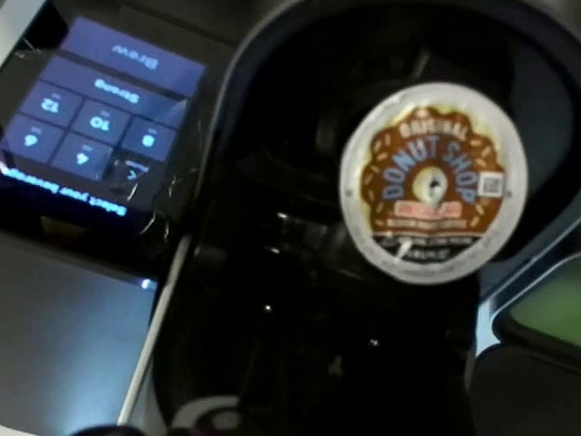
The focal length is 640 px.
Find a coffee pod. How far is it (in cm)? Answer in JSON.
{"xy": [432, 160], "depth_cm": 16.3}
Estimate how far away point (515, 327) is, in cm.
42.3
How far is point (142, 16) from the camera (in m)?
0.269
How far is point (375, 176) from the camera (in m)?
0.163
